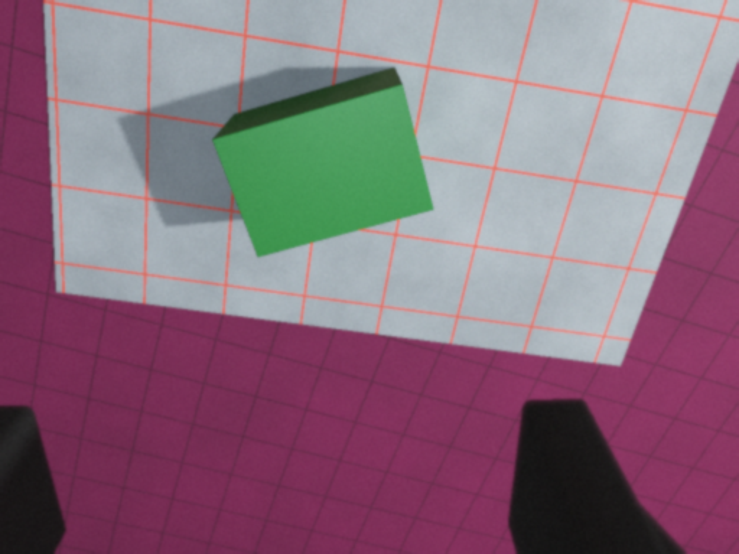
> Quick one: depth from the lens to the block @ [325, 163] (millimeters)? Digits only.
247
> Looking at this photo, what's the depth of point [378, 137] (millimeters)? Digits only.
243
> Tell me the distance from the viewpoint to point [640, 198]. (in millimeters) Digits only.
307
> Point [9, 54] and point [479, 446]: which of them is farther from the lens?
point [479, 446]
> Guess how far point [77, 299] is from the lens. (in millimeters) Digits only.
325
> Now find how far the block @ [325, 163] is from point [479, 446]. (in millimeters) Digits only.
203
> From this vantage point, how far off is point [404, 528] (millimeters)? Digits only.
395
